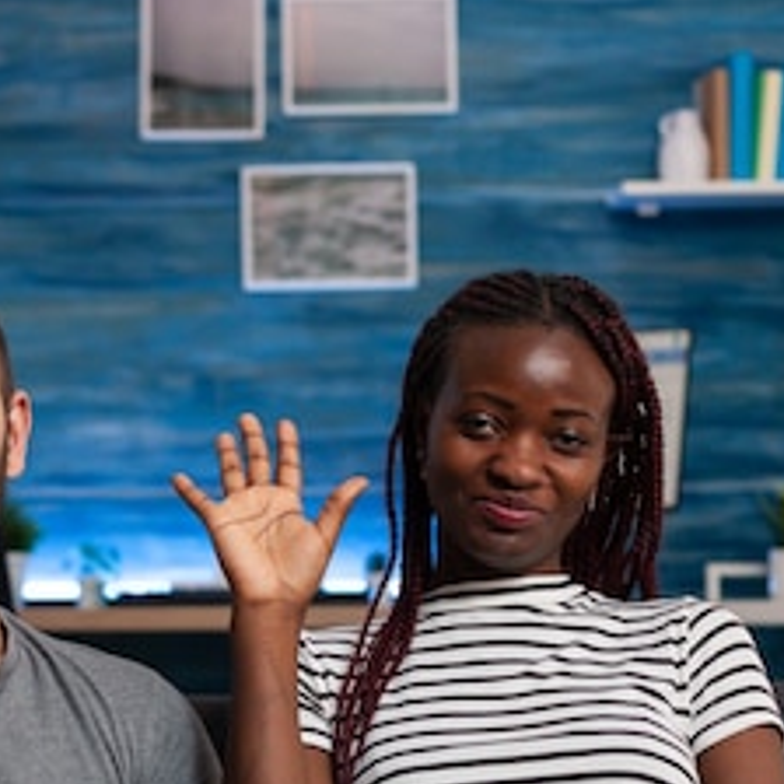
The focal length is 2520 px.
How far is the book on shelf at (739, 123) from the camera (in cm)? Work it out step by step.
Edge pixels: (741, 51), (743, 179)
Real size ≈ 25.4 cm
Apparent size = sqrt((743 - 741)^2 + (179 - 51)^2) = 128 px
Distance = focal length * real size / apparent size = 2520 * 25.4 / 128 = 500.1 cm
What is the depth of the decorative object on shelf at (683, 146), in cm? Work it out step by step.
Edge pixels: (683, 107), (683, 185)
Real size ≈ 15.5 cm
Apparent size = 185 - 107 = 78 px
Distance = focal length * real size / apparent size = 2520 * 15.5 / 78 = 500.8 cm
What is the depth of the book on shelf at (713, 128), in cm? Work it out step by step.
Edge pixels: (713, 65), (713, 180)
Real size ≈ 22.8 cm
Apparent size = 180 - 65 = 115 px
Distance = focal length * real size / apparent size = 2520 * 22.8 / 115 = 499.6 cm
